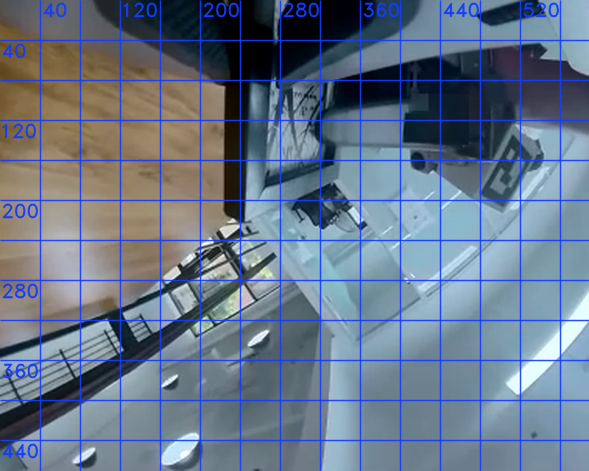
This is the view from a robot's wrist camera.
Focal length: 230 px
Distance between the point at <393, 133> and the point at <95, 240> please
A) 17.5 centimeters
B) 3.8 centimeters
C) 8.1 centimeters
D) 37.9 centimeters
D
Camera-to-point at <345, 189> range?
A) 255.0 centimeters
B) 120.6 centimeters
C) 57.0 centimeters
A
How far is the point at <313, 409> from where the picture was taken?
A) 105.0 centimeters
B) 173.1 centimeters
B
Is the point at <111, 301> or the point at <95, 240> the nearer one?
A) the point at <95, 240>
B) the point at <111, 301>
A
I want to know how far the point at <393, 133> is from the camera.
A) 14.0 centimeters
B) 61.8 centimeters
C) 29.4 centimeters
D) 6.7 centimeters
A
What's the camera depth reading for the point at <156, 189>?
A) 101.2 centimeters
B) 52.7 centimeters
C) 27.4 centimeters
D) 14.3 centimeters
C
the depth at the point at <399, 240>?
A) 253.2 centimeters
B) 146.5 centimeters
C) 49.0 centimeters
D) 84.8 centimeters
A
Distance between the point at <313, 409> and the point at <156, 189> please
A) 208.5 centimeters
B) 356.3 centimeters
A
